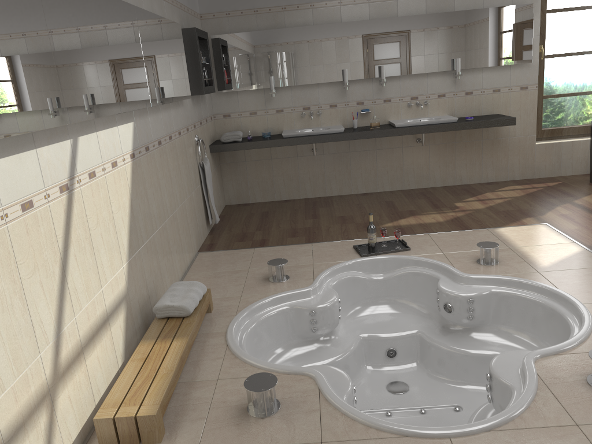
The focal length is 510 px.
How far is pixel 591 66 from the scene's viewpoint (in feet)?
19.0

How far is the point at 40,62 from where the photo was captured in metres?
1.92

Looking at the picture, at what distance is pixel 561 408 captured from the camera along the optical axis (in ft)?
6.89

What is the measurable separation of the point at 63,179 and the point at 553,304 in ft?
9.08

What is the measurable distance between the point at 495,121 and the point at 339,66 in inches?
68.6

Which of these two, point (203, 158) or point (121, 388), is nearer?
point (121, 388)

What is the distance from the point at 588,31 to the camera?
570 cm

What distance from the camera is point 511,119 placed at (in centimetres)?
530

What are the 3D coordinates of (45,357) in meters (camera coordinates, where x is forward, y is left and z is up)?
(1.94, 0.95, -0.51)

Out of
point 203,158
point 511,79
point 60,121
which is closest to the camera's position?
point 60,121

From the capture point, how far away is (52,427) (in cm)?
194

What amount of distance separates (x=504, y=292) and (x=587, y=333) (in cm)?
73

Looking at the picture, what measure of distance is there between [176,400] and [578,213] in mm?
3855

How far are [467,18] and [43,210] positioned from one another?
16.1 ft

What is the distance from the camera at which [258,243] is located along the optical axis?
4.59 meters

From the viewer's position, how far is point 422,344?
11.7 feet

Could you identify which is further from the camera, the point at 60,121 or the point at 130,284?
the point at 130,284

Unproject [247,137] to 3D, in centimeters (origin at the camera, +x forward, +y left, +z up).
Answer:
(561, 53, 92)

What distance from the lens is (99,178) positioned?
8.40 ft

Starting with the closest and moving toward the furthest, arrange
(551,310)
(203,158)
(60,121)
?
1. (60,121)
2. (551,310)
3. (203,158)

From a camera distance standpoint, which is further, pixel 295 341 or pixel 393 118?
pixel 393 118

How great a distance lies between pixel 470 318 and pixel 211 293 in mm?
1757

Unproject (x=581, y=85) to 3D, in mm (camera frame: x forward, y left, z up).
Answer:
(5856, -3265, 1555)
